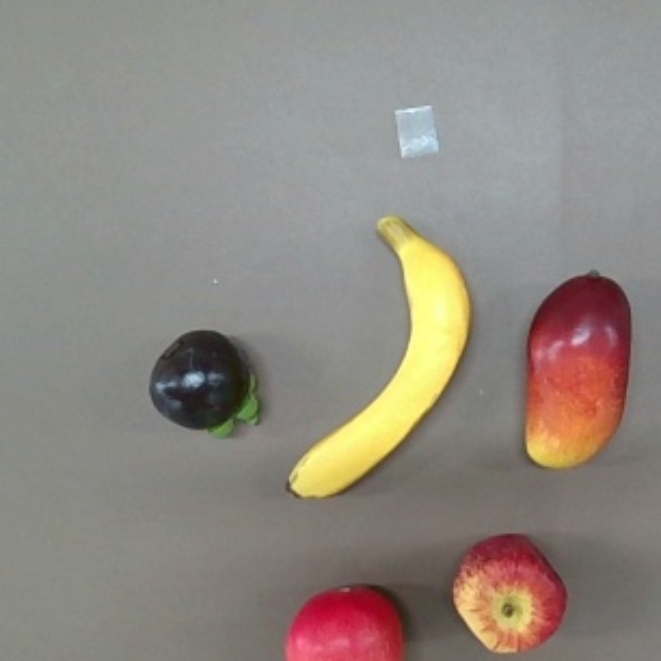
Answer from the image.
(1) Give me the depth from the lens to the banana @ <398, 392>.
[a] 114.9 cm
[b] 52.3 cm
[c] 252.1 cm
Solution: b
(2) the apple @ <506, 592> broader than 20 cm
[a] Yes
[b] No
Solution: b
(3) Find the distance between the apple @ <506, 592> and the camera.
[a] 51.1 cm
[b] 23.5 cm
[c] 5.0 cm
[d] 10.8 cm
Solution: a
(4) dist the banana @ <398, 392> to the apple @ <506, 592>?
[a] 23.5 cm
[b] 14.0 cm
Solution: b
